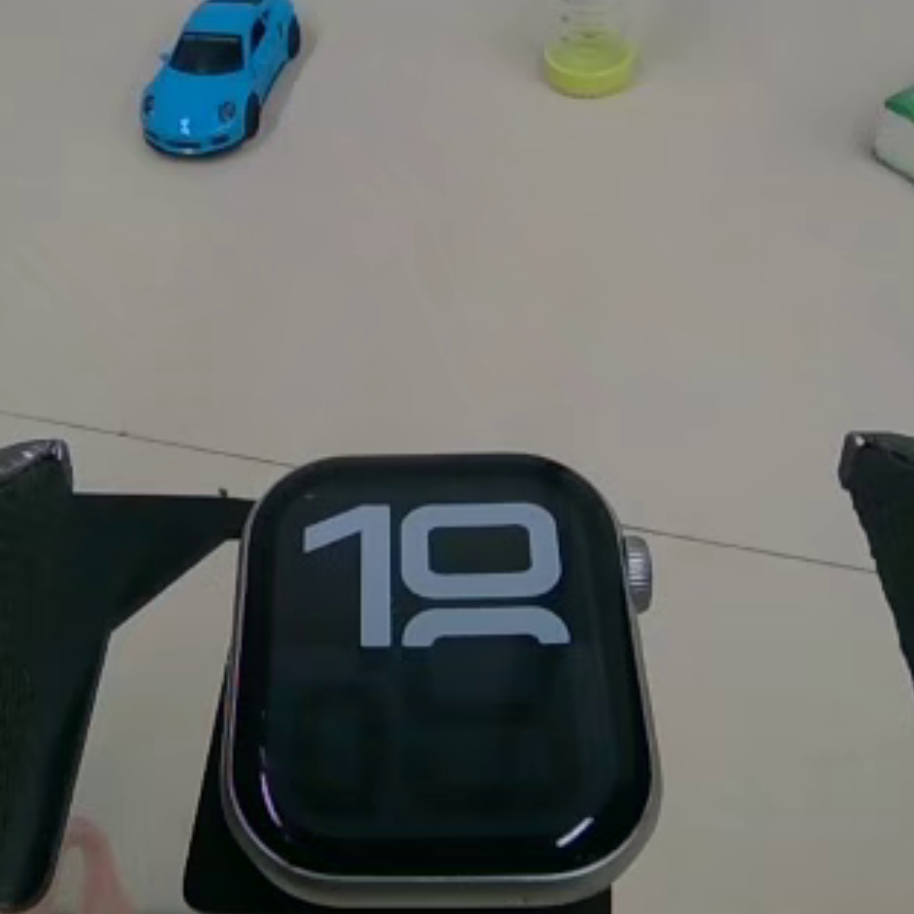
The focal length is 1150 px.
[request] Tell me how wide the watch at 438,662 is. Roughly is fine.
[reply] 35 millimeters
[request] If I'm looking through this camera, how far away is the watch at 438,662? Roughly is fine.
[reply] 96 millimeters
